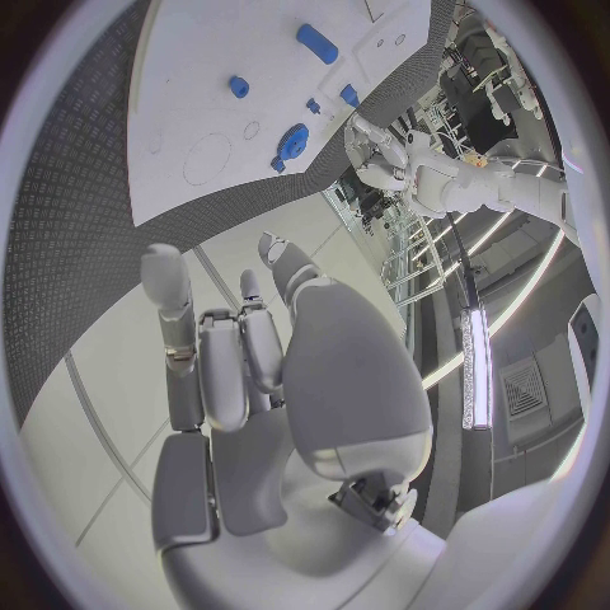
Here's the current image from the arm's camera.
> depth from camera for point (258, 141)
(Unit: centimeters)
About 19.9 centimeters
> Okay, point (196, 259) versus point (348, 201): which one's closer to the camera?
Point (196, 259)
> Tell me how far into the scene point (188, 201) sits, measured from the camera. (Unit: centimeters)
About 19.4 centimeters
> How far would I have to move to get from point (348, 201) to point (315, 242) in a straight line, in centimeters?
About 105.3 centimeters
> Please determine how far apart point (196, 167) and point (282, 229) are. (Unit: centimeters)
About 114.5 centimeters
